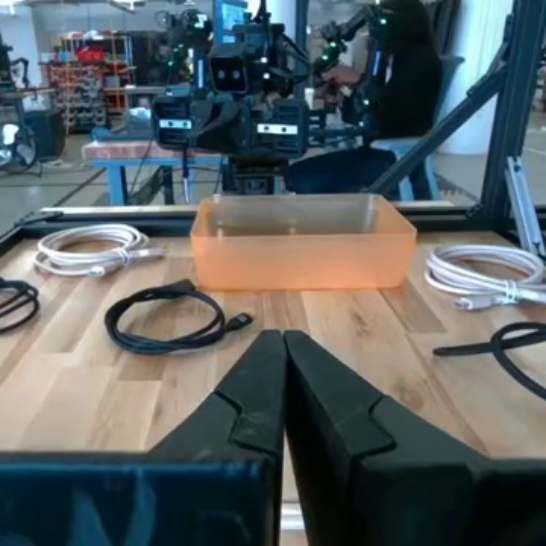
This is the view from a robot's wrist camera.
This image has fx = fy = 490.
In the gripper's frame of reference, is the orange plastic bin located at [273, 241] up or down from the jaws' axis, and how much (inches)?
Down by 3 in.
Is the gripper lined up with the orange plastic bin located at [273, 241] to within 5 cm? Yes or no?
No.
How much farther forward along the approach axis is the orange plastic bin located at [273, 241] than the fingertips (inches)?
16 in.
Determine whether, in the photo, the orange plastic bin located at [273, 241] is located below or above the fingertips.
Above.
